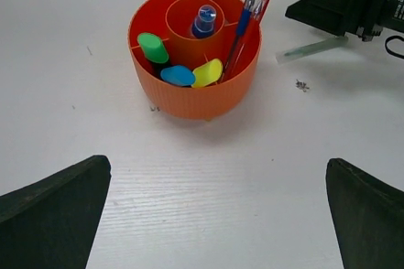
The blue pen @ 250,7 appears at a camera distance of 399 mm.
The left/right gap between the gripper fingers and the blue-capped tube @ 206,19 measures 16 mm left.
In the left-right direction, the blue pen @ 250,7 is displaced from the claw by 28 mm right.
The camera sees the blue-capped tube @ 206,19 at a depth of 332 mm.
